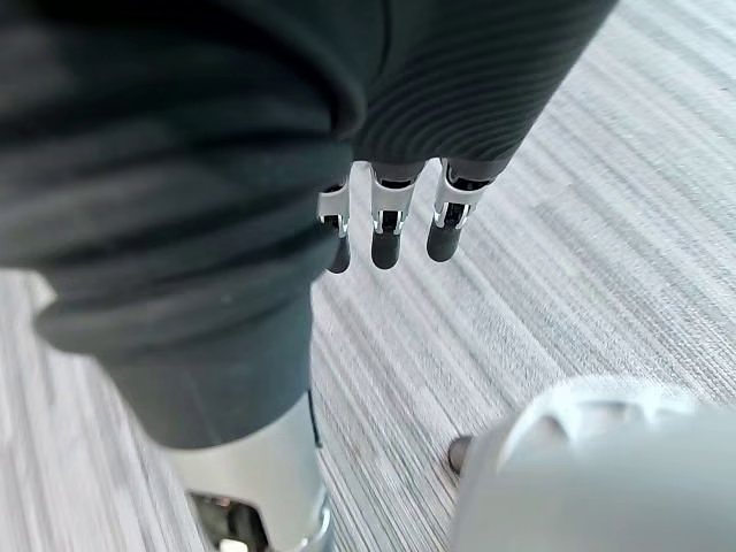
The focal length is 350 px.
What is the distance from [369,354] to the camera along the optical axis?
615 mm

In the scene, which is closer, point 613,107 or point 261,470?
point 261,470

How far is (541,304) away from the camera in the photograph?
570mm

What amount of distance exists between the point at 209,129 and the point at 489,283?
1.993 feet

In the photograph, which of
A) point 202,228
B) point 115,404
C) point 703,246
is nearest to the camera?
point 202,228

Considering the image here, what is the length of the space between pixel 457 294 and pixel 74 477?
0.82 metres

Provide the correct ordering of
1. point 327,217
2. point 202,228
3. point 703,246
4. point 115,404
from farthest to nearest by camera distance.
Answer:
point 115,404, point 703,246, point 327,217, point 202,228

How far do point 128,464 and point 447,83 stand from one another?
0.83 meters

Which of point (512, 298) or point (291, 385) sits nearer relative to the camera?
point (291, 385)

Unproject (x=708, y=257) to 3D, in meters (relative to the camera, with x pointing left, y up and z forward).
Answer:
(-0.540, 0.051, 0.533)

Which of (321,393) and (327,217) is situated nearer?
(327,217)

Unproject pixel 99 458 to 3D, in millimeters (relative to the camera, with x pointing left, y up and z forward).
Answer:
(506, -328, 675)

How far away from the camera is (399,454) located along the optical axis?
557 millimetres

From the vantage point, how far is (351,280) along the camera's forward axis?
66.6 centimetres

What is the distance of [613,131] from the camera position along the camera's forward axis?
2.023ft

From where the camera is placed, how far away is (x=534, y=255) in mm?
593

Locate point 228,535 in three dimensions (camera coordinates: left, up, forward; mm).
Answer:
(25, -46, 65)

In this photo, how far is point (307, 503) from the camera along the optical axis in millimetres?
72

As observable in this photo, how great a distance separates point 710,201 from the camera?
1.808 feet

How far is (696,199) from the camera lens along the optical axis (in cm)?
55.7

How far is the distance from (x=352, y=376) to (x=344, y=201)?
0.50 meters

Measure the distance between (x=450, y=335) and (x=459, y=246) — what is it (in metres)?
0.16

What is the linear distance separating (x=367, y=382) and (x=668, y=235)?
0.54m
